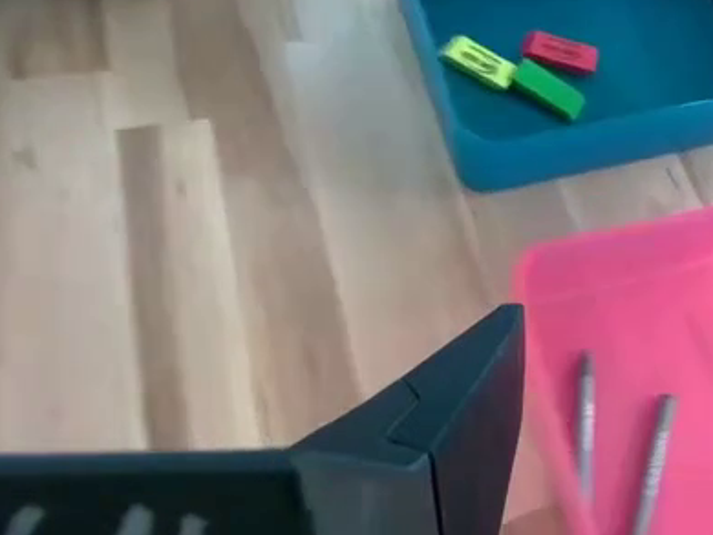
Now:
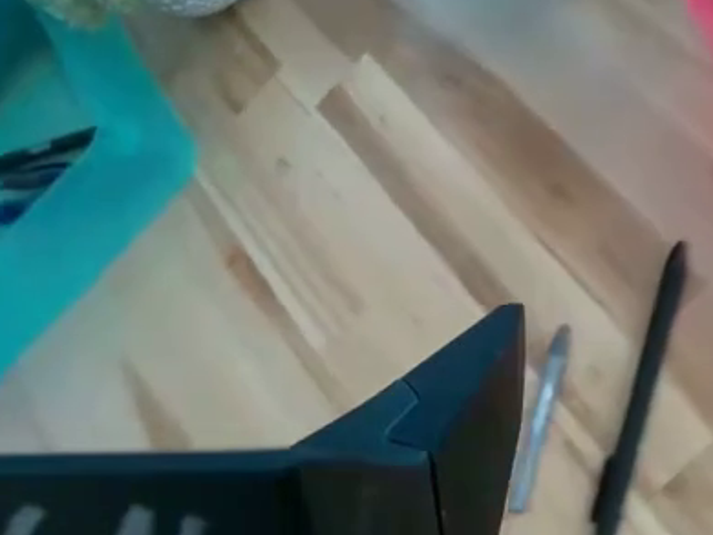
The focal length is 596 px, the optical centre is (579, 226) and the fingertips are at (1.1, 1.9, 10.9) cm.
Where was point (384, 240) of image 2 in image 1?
[86, 304]
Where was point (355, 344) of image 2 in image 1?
out of view
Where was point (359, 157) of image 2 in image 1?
[124, 207]
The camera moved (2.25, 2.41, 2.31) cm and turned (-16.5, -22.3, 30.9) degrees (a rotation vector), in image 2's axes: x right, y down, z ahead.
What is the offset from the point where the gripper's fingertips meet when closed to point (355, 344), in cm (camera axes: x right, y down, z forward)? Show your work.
In image 1: out of view, so can't triangulate
Depth ≈ 31.6 cm
Right of the camera = (x - centre x) × depth / focal length = (355 - 579) × 31.6 / 596 = -11.9 cm
Down from the camera = (y - centre y) × depth / focal length = (344 - 226) × 31.6 / 596 = 6.3 cm
From the fingertips = (right, down, depth) - fingertips = (-11.9, 6.3, 31.6) - (1.1, 1.9, 10.9) = (-13.0, 4.4, 20.7) cm
Between the fingers? no
